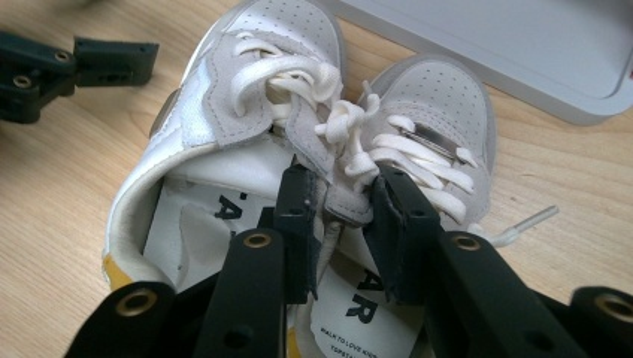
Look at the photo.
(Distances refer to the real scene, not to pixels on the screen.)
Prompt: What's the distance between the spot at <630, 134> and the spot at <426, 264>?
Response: about 7.0 inches

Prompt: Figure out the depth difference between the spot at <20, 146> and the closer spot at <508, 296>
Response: about 4.8 inches

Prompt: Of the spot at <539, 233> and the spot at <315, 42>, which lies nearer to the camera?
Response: the spot at <315, 42>

